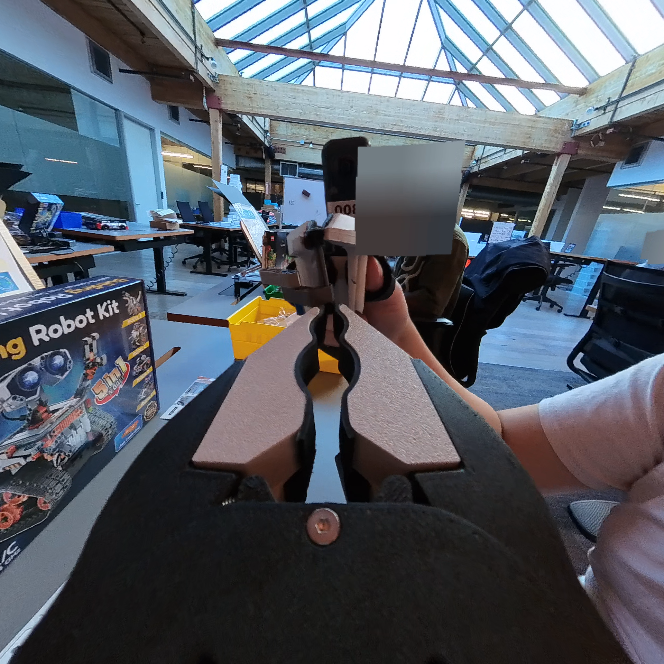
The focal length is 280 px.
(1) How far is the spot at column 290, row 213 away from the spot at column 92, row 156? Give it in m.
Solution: 3.61 m
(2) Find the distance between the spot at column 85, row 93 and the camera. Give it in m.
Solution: 4.28 m
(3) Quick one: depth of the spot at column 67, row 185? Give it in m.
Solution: 4.23 m
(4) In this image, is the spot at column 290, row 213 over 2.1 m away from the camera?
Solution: yes
